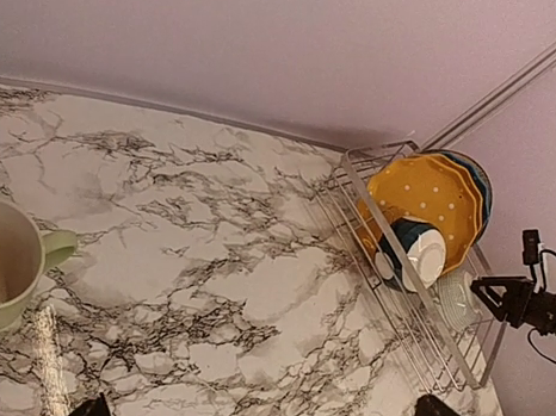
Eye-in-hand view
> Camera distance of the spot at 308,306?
51.4 cm
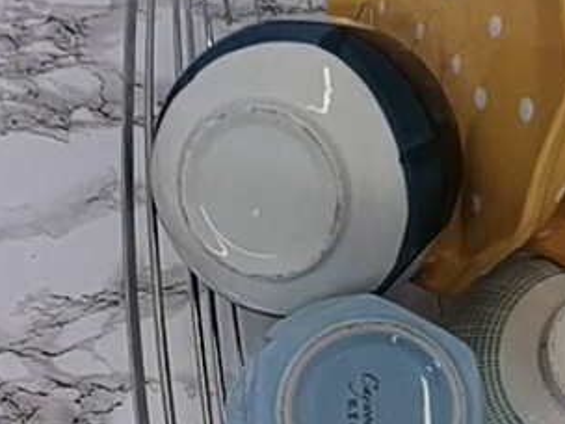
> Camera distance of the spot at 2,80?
36.9 cm
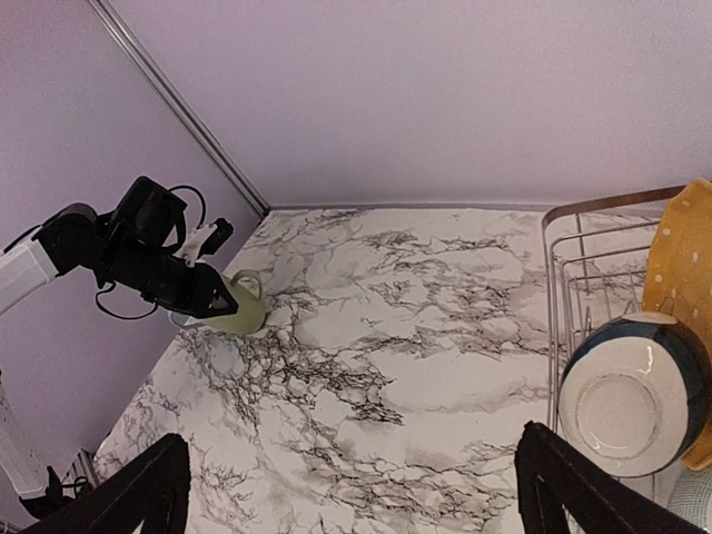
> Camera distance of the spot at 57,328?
60.6 cm
